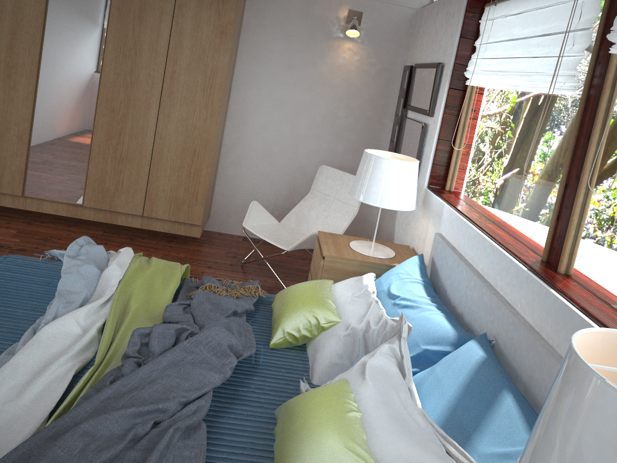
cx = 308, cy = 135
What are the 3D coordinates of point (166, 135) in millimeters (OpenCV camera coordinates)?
(-1039, -5, 3848)

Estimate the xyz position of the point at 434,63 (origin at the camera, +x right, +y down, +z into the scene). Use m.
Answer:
(0.84, -0.48, 3.51)

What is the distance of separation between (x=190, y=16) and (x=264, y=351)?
7.96 ft

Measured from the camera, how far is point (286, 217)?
13.5 ft

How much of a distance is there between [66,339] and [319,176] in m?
2.47

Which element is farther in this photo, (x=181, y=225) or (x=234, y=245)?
(x=234, y=245)

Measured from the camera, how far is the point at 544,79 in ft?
7.53

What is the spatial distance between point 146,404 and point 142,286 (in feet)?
3.05

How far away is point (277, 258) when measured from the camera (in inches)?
165

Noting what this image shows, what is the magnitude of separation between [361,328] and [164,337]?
30.9 inches

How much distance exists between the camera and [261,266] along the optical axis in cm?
398

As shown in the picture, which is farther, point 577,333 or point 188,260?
point 188,260

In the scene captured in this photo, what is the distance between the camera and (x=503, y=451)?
4.90ft

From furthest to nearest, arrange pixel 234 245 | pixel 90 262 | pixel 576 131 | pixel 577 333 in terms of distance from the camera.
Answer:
pixel 234 245, pixel 90 262, pixel 576 131, pixel 577 333

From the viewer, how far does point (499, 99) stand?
284 cm

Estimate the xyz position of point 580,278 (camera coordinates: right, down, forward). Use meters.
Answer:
(0.98, 0.51, 1.89)

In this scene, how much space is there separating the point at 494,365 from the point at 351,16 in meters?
3.14

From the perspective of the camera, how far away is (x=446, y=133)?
335 centimetres

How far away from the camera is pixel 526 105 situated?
2.52 meters

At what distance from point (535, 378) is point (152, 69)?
306cm

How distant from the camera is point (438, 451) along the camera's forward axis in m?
1.42

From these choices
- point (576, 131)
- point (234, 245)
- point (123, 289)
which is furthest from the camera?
point (234, 245)

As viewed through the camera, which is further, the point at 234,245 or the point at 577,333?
the point at 234,245
